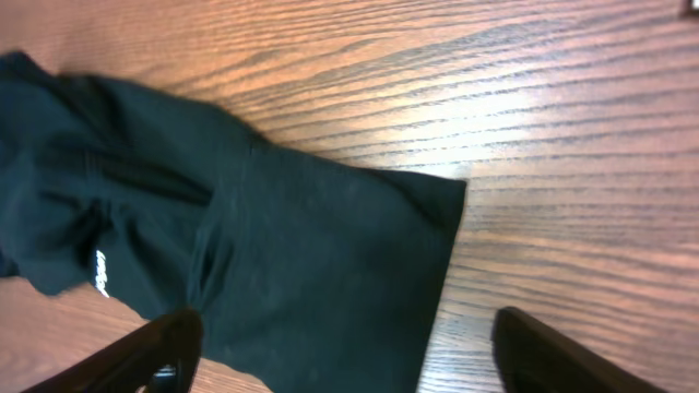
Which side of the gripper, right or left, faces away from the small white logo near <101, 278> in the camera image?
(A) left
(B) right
(B) right

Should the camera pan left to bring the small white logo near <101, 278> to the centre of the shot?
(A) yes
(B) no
(A) yes

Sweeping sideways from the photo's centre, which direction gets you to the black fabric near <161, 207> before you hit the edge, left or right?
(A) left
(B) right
(A) left

